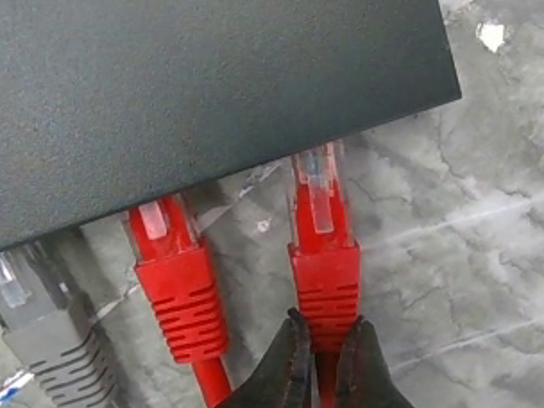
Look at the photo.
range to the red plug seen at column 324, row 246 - 0.13 m
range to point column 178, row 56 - 0.11 m
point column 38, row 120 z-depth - 0.11 m
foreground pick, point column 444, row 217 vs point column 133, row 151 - point column 133, row 151
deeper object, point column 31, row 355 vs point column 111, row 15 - point column 31, row 355
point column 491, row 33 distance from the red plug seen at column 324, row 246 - 0.06 m
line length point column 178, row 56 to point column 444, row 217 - 0.07 m
